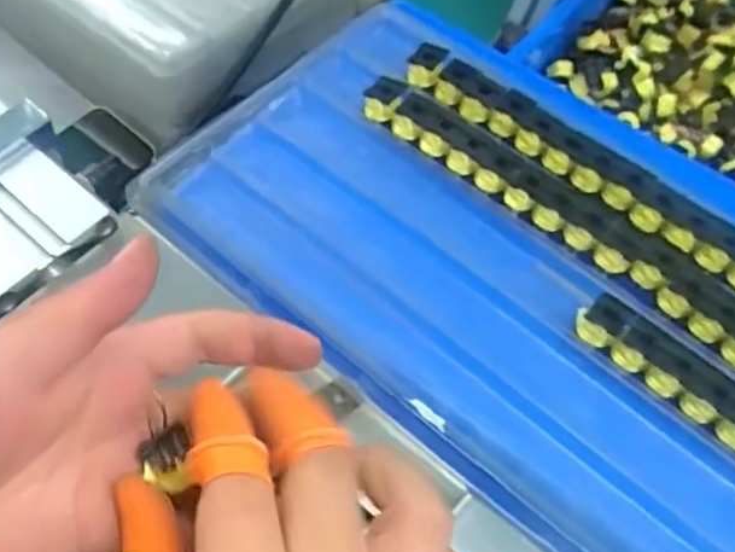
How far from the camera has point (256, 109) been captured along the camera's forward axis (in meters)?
0.397

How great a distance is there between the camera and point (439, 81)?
16.40 inches

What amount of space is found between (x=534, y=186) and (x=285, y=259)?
5.05 inches

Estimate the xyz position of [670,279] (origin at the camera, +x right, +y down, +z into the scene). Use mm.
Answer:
(139, 5, 366)

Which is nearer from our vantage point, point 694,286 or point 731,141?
point 694,286

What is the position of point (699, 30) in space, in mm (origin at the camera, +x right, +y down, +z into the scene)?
(260, -193, 664)

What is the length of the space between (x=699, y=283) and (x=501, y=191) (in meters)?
0.101

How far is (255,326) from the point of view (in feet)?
0.781

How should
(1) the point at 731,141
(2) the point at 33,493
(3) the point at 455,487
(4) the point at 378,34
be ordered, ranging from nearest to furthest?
(2) the point at 33,493 < (3) the point at 455,487 < (4) the point at 378,34 < (1) the point at 731,141

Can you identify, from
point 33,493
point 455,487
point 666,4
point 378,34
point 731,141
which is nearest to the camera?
point 33,493

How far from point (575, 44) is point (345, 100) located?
26.5 cm

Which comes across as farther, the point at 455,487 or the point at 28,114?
the point at 28,114

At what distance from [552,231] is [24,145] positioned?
26.8cm

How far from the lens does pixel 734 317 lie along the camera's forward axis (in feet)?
1.163

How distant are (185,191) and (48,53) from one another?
288 millimetres

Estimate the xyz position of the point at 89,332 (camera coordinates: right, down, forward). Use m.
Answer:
(-0.084, 0.017, 0.198)

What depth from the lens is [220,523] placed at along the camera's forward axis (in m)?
0.176

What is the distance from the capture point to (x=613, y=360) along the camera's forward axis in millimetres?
345

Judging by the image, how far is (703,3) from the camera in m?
0.676

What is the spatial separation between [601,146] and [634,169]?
0.82 inches

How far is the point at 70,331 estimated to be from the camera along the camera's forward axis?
0.636 ft

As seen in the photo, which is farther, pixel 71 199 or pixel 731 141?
pixel 731 141

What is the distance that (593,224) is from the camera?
37.3 centimetres
